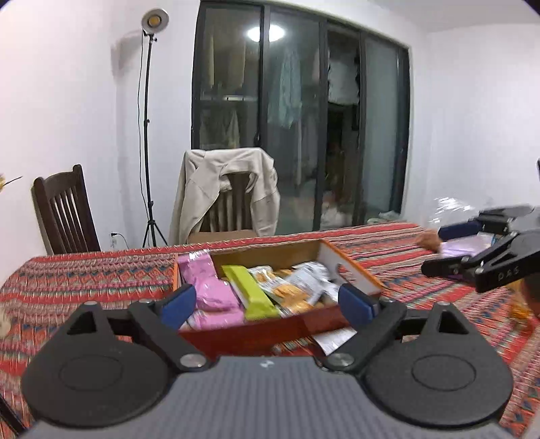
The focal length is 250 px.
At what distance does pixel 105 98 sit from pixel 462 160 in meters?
3.226

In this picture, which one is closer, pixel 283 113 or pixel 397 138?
pixel 283 113

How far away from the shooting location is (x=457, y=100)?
1.942 meters

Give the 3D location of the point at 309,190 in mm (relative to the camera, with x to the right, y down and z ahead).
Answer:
(414, -340, 2445)

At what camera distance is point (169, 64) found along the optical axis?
1.512 meters

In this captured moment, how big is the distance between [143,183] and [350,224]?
2.142m

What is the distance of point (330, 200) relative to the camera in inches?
107.56

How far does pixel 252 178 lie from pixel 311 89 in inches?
53.23

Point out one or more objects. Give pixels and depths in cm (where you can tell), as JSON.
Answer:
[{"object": "patterned red tablecloth", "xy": [84, 280], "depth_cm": 46.5}, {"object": "lilac packet", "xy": [466, 243]}, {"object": "loose white packet", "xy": [332, 339], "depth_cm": 33.9}]

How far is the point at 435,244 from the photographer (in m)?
0.649

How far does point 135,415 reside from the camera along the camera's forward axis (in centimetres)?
3.4

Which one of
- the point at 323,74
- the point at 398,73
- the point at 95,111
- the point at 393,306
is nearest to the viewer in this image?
the point at 393,306

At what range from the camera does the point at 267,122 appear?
2042 millimetres

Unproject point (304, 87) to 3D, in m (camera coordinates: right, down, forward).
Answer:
(0.341, -1.269, 2.060)

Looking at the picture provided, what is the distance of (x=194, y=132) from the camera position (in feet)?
5.959

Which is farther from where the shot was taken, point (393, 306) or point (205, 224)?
point (205, 224)

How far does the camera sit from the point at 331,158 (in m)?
2.552

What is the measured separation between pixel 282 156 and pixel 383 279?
1909mm
